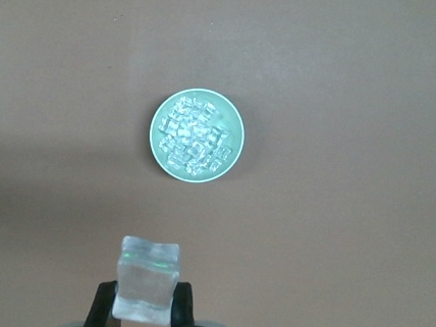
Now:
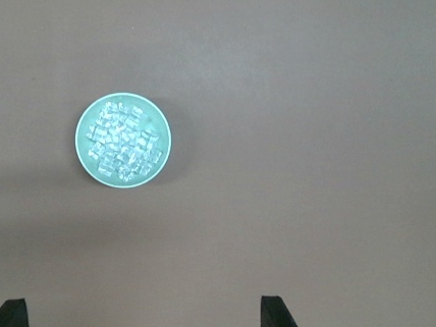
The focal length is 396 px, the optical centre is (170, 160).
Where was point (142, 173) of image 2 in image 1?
[210, 169]
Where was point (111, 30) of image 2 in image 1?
[191, 24]
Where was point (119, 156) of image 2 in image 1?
[189, 150]
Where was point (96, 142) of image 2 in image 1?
[167, 134]
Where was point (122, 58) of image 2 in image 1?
[199, 53]
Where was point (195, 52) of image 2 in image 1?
[272, 52]
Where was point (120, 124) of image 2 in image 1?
[193, 119]
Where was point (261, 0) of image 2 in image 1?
[344, 3]
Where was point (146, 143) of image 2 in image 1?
[216, 139]
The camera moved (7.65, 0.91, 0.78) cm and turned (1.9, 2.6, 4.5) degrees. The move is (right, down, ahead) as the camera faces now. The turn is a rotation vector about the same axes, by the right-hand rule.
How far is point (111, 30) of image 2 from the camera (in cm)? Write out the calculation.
Match in image 1: (191, 24)
Lens distortion: small
Without the rotation = (191, 24) rotated by (-1.9, -2.6, -4.5) degrees = (163, 38)
Shift in x = 163 − 111 = 52 px
Pixels from centre = 163 − 170 = -7 px
Depth = (focal length × move right − pixels from centre × move ahead) / shift = (396 × 7.65 − (-7) × 0.78) / 52 = (3029.4 − (-5.46)) / 52 = 3034.86 / 52 = 58.4 cm
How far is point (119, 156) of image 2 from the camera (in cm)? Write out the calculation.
Match in image 1: (189, 150)
Lens distortion: small
Without the rotation = (189, 150) rotated by (-1.9, -2.6, -4.5) degrees = (171, 162)
Shift in x = 171 − 119 = 52 px
Pixels from centre = 171 − 170 = 1 px
Depth = (focal length × move right − pixels from centre × move ahead) / shift = (396 × 7.65 − 1 × 0.78) / 52 = (3029.4 − 0.78) / 52 = 3028.62 / 52 = 58.2 cm
